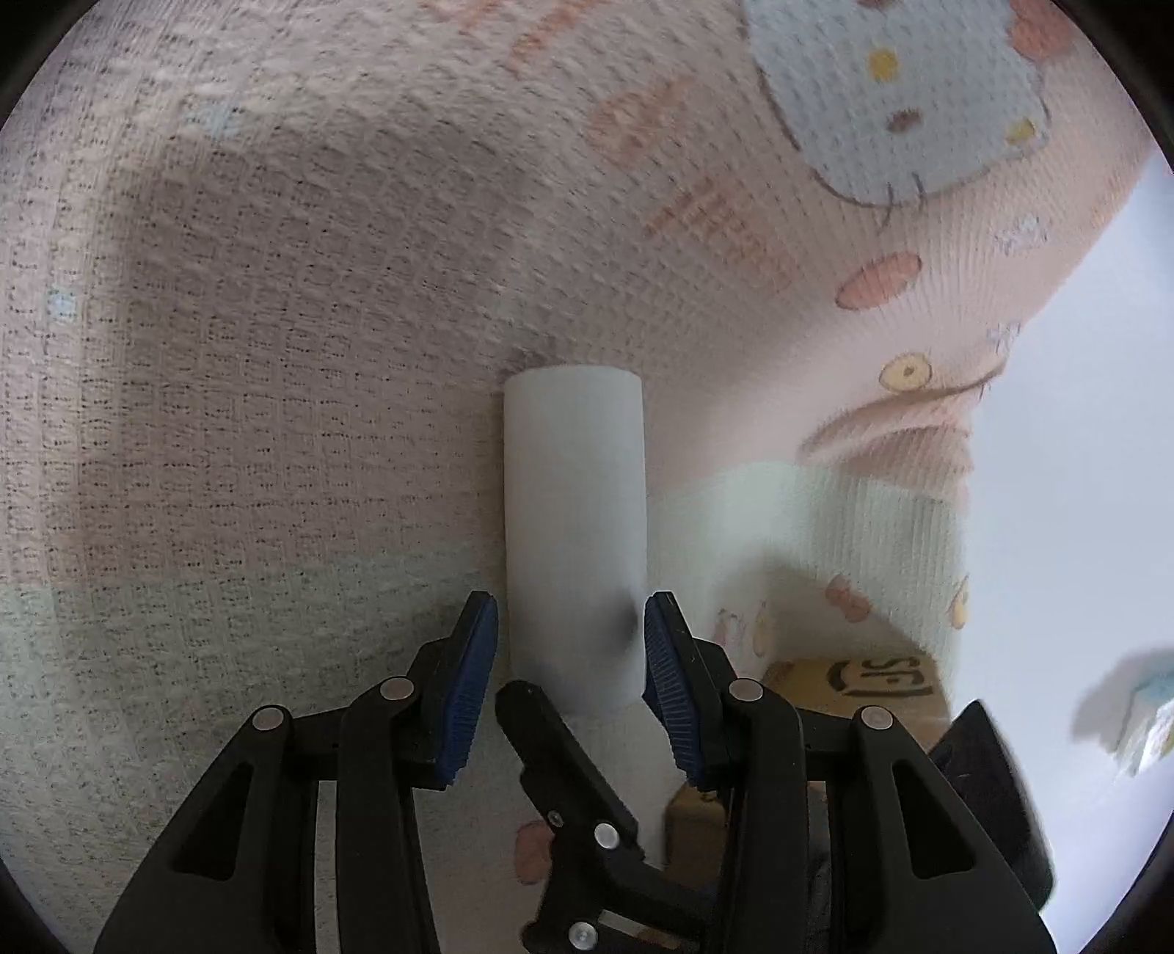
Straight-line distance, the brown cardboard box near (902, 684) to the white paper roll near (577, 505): 15.8 in.
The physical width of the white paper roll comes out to 1.6 in.
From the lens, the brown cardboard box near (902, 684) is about 12.4 in away.
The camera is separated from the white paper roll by 4.8 in.
